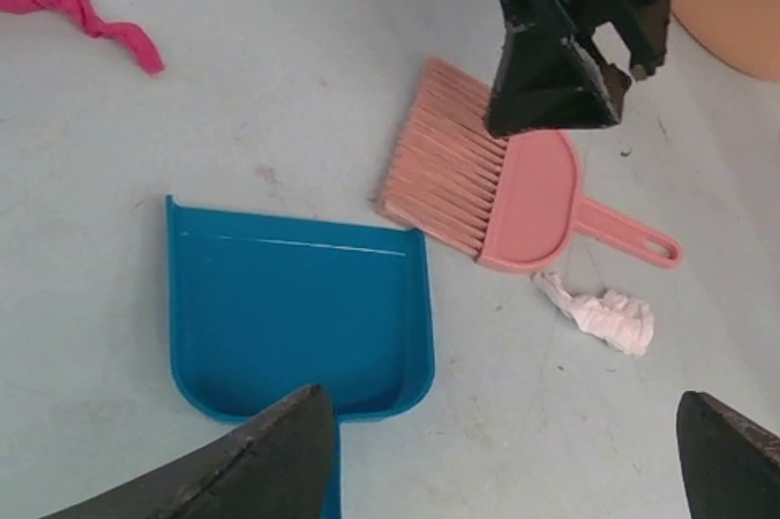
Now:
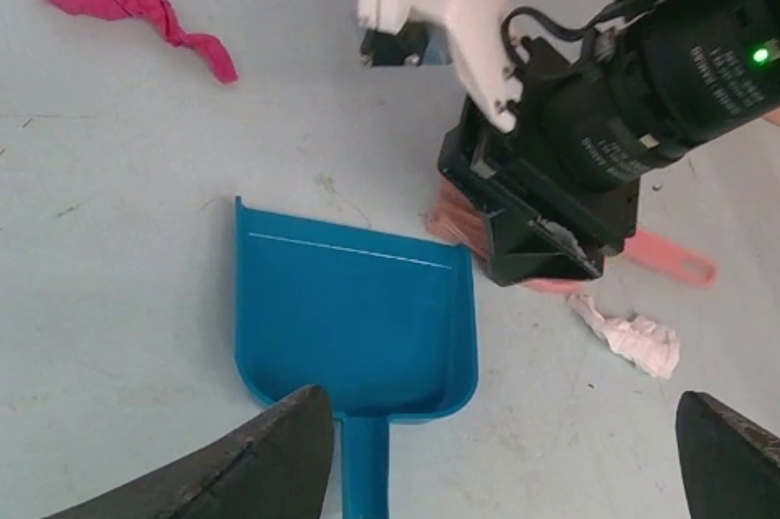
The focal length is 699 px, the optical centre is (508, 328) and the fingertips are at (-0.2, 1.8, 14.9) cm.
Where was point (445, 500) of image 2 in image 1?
[407, 497]
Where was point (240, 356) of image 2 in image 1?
[178, 364]
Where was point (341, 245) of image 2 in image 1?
[284, 239]
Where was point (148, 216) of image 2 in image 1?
[73, 223]
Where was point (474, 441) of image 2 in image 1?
[436, 435]
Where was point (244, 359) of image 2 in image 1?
[183, 367]
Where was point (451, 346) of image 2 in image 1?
[407, 337]
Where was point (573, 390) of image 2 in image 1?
[541, 374]
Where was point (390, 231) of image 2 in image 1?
[337, 219]
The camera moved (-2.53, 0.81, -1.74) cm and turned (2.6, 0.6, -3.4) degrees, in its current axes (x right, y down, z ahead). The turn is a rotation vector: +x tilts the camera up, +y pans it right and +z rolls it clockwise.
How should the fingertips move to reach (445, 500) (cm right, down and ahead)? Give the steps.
Match in image 1: (407, 497)
Lens distortion: small
With the camera's turn undone = (407, 497) rotated by (-2.6, -0.6, 3.4) degrees = (387, 525)
Disparity in x = 387 - 445 = -58 px
Pixels from centre = 387 - 508 = -121 px
Depth = (focal length · move right - pixels from centre · move ahead) / disparity = (699 · (-2.53) - (-121) · (-1.74)) / (-58) = (-1768.47 - 210.54) / (-58) = -1979.01 / (-58) = 34.1 cm
Right of the camera = (x - centre x) · depth / focal length = (445 - 508) · 34.1 / 699 = -3.1 cm
Down from the camera = (y - centre y) · depth / focal length = (500 - 328) · 34.1 / 699 = 8.4 cm
Offset = (right, down, depth) - fingertips = (-3.1, 8.4, 34.1) - (-0.2, 1.8, 14.9) = (-2.9, 6.6, 19.2) cm
Between the fingers? no
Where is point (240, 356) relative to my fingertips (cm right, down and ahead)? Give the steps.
Match in image 1: (178, 364)
Lens distortion: small
With the camera's turn undone = (178, 364) rotated by (-2.6, -0.6, 3.4) degrees = (166, 376)
Disparity in x = 166 - 240 = -74 px
Pixels from centre = 166 - 508 = -342 px
Depth = (focal length · move right - pixels from centre · move ahead) / disparity = (699 · (-2.53) - (-342) · (-1.74)) / (-74) = (-1768.47 - 595.08) / (-74) = -2363.55 / (-74) = 31.9 cm
Right of the camera = (x - centre x) · depth / focal length = (240 - 508) · 31.9 / 699 = -12.2 cm
Down from the camera = (y - centre y) · depth / focal length = (356 - 328) · 31.9 / 699 = 1.3 cm
Offset = (right, down, depth) - fingertips = (-12.2, 1.3, 31.9) - (-0.2, 1.8, 14.9) = (-12.0, -0.5, 17.0) cm
Between the fingers? no
